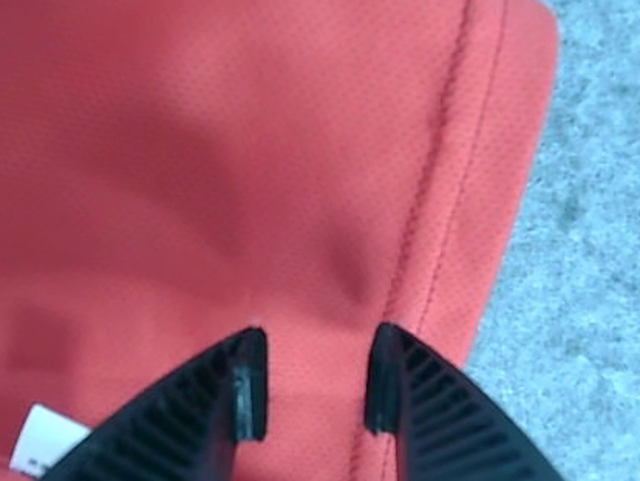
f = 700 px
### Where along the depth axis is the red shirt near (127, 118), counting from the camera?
Around 5.5 inches

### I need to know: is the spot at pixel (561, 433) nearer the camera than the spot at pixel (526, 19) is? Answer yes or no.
No

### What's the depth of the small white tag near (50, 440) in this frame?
Around 5.6 inches

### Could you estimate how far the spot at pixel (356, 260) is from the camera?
Around 5.6 inches

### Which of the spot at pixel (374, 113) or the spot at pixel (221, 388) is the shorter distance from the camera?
The spot at pixel (221, 388)

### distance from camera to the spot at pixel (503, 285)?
Around 6.1 inches

